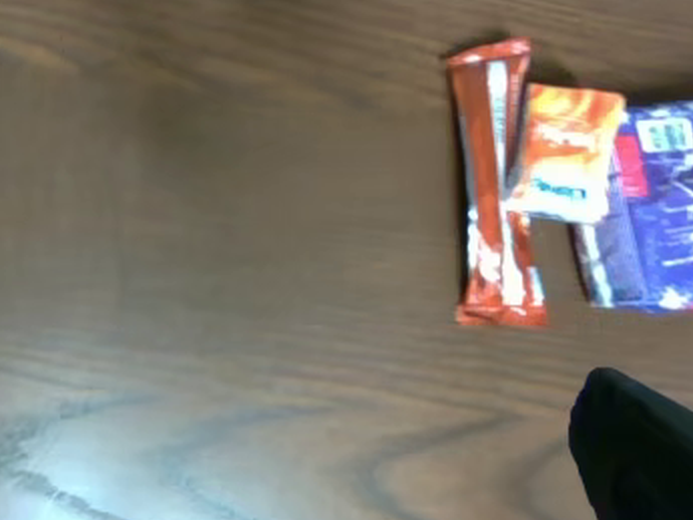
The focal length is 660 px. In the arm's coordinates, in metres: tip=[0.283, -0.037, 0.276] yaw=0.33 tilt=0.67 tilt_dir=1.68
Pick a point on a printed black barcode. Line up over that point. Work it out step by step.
Printed black barcode: pixel (665, 135)
Going straight down, the gripper lands at: (168, 327)
Gap right in the picture ≈ 0.279 m
Gap up in the picture ≈ 0.111 m
Picture right, in the arm's axes = (cos(yaw), sin(yaw)) = (cos(0.33), sin(0.33)) = (0.946, 0.324)
Picture up, in the arm's axes = (-sin(yaw), cos(yaw)) = (-0.324, 0.946)
Move = gap right · picture right + gap up · picture up = 0.279 · (0.946, 0.324) + 0.111 · (-0.324, 0.946) = (0.228, 0.195) m
Target = tip + move = (0.283, -0.037) + (0.228, 0.195) = (0.511, 0.158) m
Distance to move = √(0.228² + 0.195²) = 0.300 m
Lined up to begin with (within 0.02 m)? 0.300 ≥ 0.02, so no
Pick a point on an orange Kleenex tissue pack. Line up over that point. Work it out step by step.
Orange Kleenex tissue pack: pixel (559, 175)
Going straight down, the gripper lands at: (168, 327)
Gap right in the picture ≈ 0.207 m
Gap up in the picture ≈ 0.083 m
Picture right, in the arm's axes = (cos(yaw), sin(yaw)) = (cos(0.33), sin(0.33)) = (0.946, 0.324)
Picture up, in the arm's axes = (-sin(yaw), cos(yaw)) = (-0.324, 0.946)
Move = gap right · picture right + gap up · picture up = 0.207 · (0.946, 0.324) + 0.083 · (-0.324, 0.946) = (0.169, 0.146) m
Target = tip + move = (0.283, -0.037) + (0.169, 0.146) = (0.452, 0.109) m
Distance to move = √(0.169² + 0.146²) = 0.223 m
Lined up to begin with (within 0.02 m)? 0.223 ≥ 0.02, so no
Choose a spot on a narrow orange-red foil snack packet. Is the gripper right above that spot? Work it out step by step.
Narrow orange-red foil snack packet: pixel (487, 69)
Going straight down, the gripper lands at: (168, 327)
Gap right in the picture ≈ 0.189 m
Gap up in the picture ≈ 0.157 m
Picture right, in the arm's axes = (cos(yaw), sin(yaw)) = (cos(0.33), sin(0.33)) = (0.946, 0.324)
Picture up, in the arm's axes = (-sin(yaw), cos(yaw)) = (-0.324, 0.946)
Move = gap right · picture right + gap up · picture up = 0.189 · (0.946, 0.324) + 0.157 · (-0.324, 0.946) = (0.128, 0.210) m
Target = tip + move = (0.283, -0.037) + (0.128, 0.210) = (0.411, 0.173) m
Distance to move = √(0.128² + 0.210²) = 0.246 m
Lined up (within 0.02 m)? 0.246 ≥ 0.02, so no
